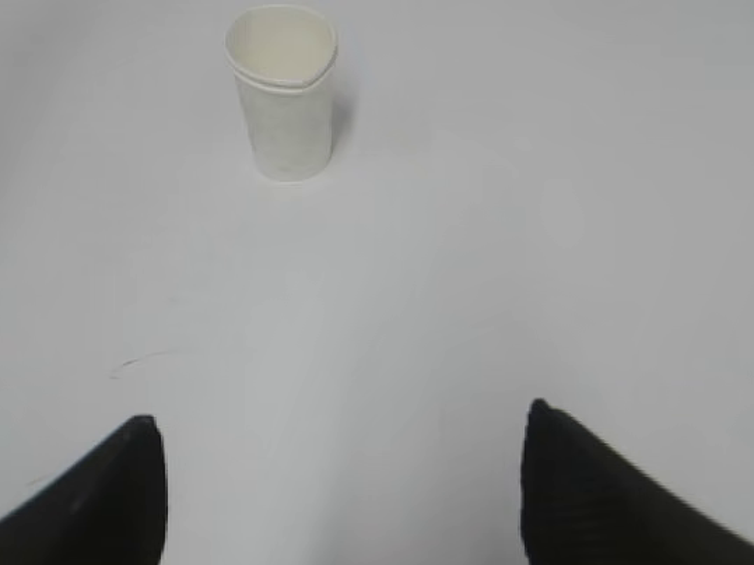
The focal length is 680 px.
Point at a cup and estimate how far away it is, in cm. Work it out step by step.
Location: (280, 45)
Edges: (238, 93), (332, 93)
Size in the image = 332 - 238 = 94 px
Physical size ≈ 5.7 cm
Depth = focal length · physical size / size in the image = 680 · 5.7 / 94 = 41.2 cm
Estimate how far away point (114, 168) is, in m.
0.470
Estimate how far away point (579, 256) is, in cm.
42.6
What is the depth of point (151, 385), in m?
0.375
